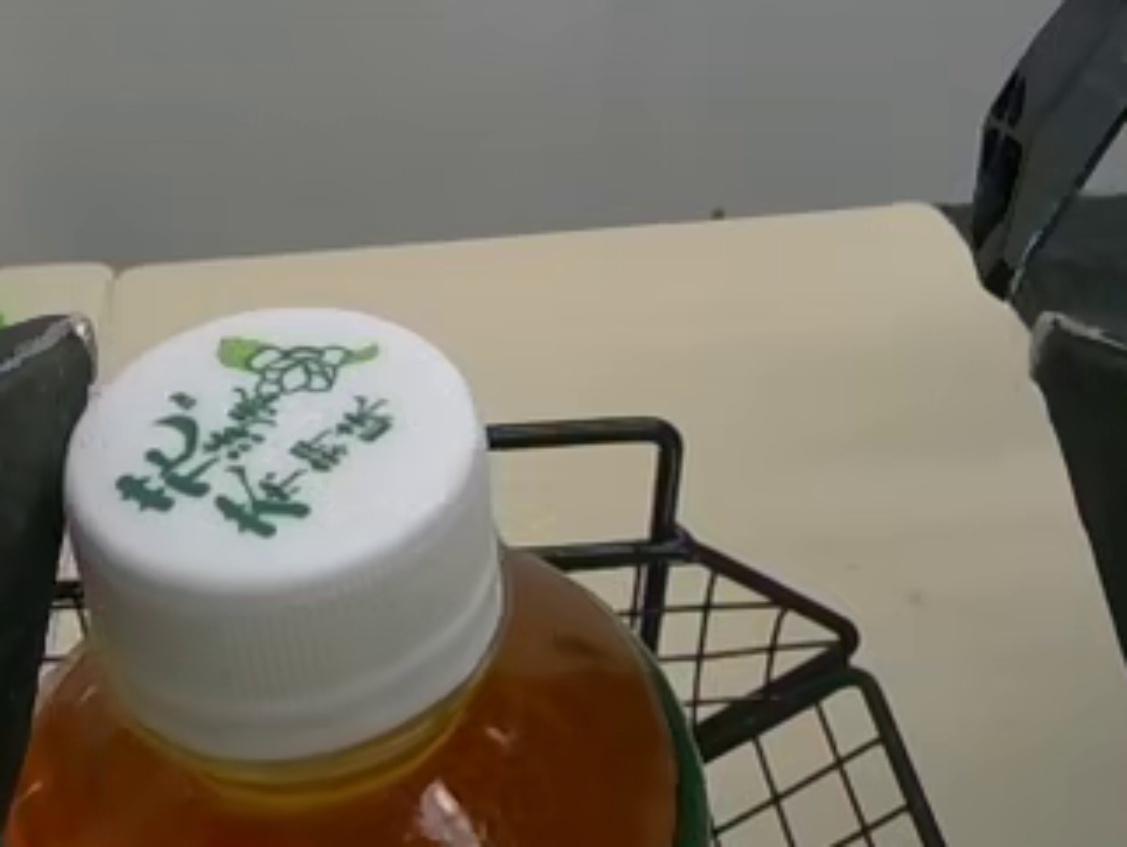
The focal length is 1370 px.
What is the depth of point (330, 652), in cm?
8.2
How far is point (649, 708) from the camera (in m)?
0.108
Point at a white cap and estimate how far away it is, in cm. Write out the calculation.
Position in the image: (278, 484)
Opposite edges: (255, 313), (312, 753)
Size in pixels = √((312 - 255)² + (753 - 313)²) = 444 px
Actual size ≈ 2.9 cm
Depth = focal length · actual size / size in pixels = 1370 · 2.9 / 444 = 8.9 cm
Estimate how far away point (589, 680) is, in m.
0.105
